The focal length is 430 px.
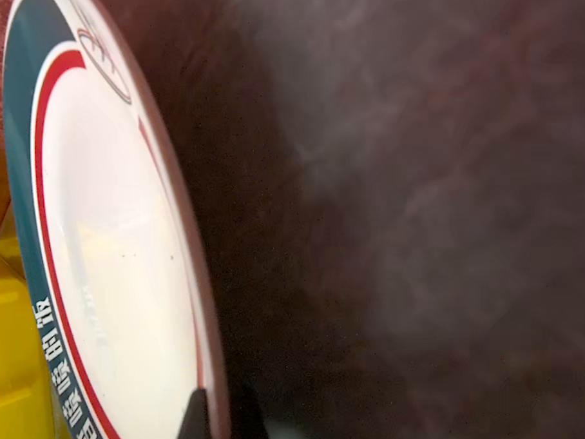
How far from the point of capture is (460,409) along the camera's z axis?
0.234 feet

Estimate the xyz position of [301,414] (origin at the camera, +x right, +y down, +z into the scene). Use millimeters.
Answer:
(1, 37, 97)

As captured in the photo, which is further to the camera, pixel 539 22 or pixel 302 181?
pixel 302 181

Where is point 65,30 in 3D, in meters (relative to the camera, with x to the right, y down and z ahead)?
(-0.072, -0.056, 0.123)

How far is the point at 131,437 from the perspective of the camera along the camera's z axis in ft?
0.537

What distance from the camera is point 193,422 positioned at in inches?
3.27

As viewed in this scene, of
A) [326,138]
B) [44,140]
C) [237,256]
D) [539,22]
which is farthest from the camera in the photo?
[44,140]

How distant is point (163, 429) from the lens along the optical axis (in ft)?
0.479

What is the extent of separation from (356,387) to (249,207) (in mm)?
40

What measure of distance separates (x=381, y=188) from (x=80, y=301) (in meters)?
0.163

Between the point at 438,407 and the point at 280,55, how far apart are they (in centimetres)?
6.2

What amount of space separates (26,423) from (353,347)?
303 millimetres

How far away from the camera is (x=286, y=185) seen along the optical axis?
0.291ft

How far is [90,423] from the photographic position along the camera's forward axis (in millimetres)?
186

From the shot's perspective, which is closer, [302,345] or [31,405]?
[302,345]

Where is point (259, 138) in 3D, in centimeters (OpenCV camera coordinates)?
(-0.8, -1.6, 9.2)

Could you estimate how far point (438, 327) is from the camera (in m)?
0.071

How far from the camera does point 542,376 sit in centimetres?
6.2

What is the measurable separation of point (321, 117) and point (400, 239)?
0.024 m

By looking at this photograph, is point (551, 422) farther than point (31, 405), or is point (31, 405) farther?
point (31, 405)

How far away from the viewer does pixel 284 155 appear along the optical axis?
88 mm

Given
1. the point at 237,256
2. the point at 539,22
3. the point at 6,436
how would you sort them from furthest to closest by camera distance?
the point at 6,436 → the point at 237,256 → the point at 539,22
